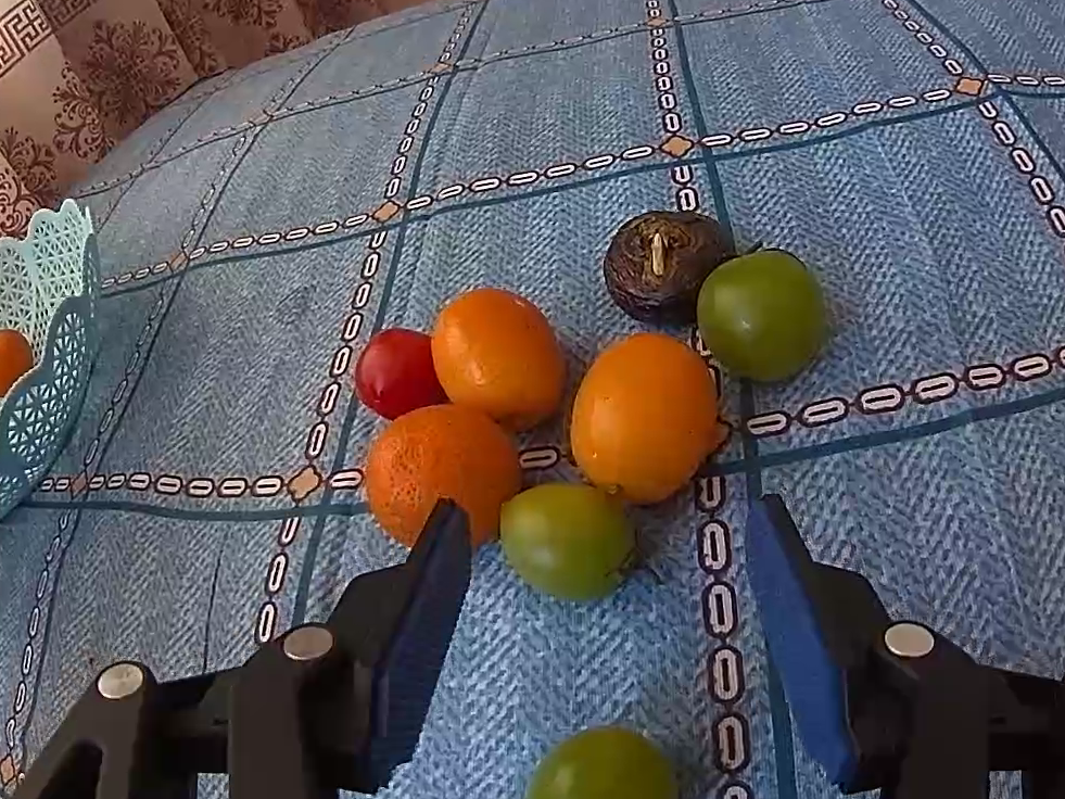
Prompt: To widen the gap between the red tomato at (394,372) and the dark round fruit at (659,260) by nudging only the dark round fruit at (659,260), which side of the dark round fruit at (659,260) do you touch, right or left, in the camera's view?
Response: left

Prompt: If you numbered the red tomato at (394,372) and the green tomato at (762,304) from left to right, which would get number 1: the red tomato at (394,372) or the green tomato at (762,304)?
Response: the red tomato

